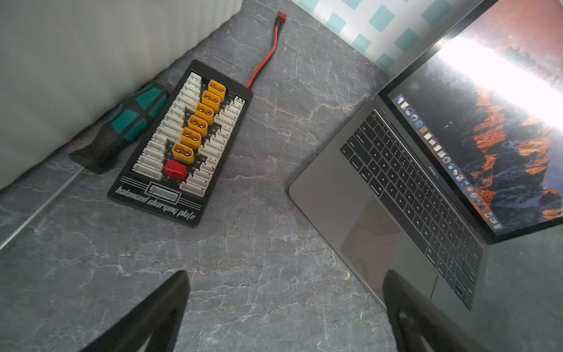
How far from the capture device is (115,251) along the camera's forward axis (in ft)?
0.49

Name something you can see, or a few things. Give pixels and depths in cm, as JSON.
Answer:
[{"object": "charging plate", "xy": [182, 143], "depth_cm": 17.0}, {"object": "green-handled screwdriver", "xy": [122, 127], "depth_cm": 15.4}]

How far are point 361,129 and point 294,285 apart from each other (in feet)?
0.68

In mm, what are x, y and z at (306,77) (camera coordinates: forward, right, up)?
(278, 32, 124)

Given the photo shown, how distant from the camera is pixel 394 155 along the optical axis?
0.29m

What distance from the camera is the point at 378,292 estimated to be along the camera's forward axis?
222mm

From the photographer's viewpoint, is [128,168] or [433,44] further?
[433,44]

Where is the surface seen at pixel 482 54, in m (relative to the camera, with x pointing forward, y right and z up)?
(0.240, 0.243, 0.134)

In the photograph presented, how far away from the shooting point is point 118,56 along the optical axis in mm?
132

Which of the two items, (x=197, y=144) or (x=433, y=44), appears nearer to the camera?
(x=197, y=144)

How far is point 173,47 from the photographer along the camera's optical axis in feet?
0.58

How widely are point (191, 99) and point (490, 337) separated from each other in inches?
18.66

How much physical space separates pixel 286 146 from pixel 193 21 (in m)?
0.14

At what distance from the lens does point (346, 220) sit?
23.3 centimetres

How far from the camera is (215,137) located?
186 mm

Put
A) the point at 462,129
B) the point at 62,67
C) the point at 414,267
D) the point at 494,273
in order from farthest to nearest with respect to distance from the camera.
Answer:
the point at 494,273 > the point at 462,129 > the point at 414,267 > the point at 62,67

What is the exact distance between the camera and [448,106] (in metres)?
0.27

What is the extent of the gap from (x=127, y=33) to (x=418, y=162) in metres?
0.37
